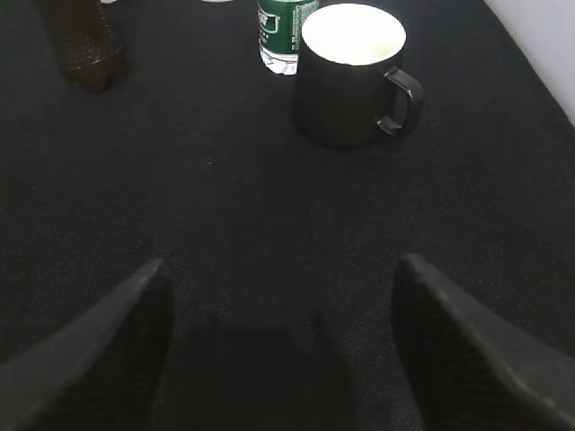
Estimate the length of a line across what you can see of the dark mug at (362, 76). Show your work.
Physical size ~ 8.8 cm
Edges: (297, 71), (418, 82)
Size in the image = sqrt((418 - 297)**2 + (82 - 71)**2) = 121 px
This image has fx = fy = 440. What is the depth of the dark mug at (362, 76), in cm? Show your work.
Depth = focal length * physical size / size in the image = 440 * 8.8 / 121 = 32.0 cm
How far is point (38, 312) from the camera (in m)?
0.275
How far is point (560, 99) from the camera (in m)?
0.389
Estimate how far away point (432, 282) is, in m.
0.096
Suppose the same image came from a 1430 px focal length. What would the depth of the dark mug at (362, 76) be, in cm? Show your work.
Depth = focal length * physical size / size in the image = 1430 * 8.8 / 121 = 104.0 cm
